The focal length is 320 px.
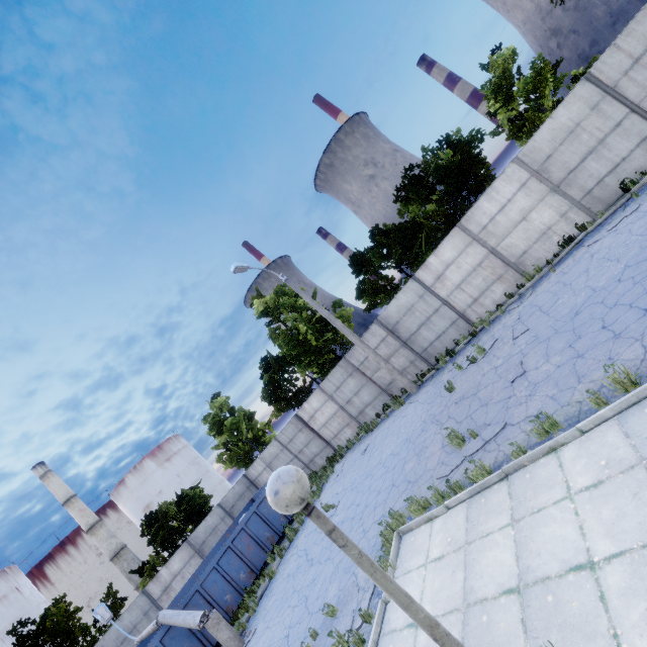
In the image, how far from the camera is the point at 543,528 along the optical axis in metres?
4.54

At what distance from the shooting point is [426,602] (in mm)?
5379

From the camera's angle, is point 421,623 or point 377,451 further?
point 377,451

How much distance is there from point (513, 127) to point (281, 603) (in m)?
21.6

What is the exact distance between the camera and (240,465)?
87.6ft

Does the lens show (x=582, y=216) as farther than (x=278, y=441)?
No

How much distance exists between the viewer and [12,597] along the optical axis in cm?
3475

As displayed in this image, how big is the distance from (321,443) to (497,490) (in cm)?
1600

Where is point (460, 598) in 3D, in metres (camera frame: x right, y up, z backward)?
(2.05, -4.13, -4.85)

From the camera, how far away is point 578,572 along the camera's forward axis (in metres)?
3.74

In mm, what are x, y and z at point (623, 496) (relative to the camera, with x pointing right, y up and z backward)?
(3648, -2110, -3938)

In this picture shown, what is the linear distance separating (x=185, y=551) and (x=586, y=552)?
22.7 meters

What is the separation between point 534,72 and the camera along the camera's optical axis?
49.2 feet

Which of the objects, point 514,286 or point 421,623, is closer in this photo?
point 421,623

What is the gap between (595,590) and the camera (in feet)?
11.4

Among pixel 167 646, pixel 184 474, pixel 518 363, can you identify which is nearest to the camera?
pixel 518 363

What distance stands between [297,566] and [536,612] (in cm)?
1033

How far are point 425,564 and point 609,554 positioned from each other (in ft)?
11.1

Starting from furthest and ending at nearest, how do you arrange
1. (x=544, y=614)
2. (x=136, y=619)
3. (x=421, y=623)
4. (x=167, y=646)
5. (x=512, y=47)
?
(x=136, y=619) → (x=512, y=47) → (x=167, y=646) → (x=544, y=614) → (x=421, y=623)

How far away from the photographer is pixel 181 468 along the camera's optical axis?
2029 inches

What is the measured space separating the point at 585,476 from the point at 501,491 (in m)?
1.55

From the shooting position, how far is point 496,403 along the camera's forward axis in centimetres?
819

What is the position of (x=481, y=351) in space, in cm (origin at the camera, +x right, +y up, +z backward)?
(557, -98, -1139)
